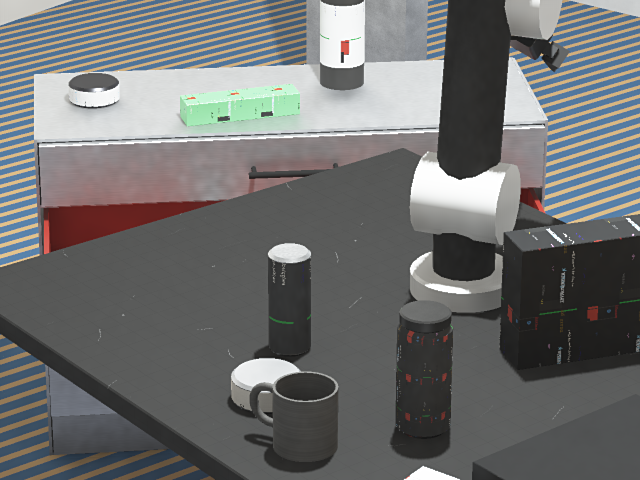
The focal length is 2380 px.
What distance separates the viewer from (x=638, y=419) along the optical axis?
8.899ft

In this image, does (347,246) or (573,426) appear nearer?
(573,426)

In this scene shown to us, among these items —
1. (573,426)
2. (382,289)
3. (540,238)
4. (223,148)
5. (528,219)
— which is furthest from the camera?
(223,148)

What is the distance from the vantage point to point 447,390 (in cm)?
274.2

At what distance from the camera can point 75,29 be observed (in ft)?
20.03

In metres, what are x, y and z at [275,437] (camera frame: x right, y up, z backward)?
(-0.051, -0.226, -2.721)

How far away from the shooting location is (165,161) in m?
3.86

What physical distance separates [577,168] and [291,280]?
244.0cm

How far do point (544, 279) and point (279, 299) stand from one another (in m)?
0.33

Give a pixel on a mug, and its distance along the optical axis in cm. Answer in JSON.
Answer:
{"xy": [301, 415], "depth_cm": 268.4}

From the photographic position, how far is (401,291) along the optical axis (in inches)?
122.97

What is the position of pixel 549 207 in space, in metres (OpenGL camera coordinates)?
(0.489, 0.069, -5.058)

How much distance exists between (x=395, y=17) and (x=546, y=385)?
2.14m

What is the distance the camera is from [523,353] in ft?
9.55

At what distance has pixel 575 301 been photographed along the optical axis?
2.90 meters

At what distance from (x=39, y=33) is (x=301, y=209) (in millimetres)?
2834

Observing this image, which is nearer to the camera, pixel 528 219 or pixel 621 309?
pixel 621 309

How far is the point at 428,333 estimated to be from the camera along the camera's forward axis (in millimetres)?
2702
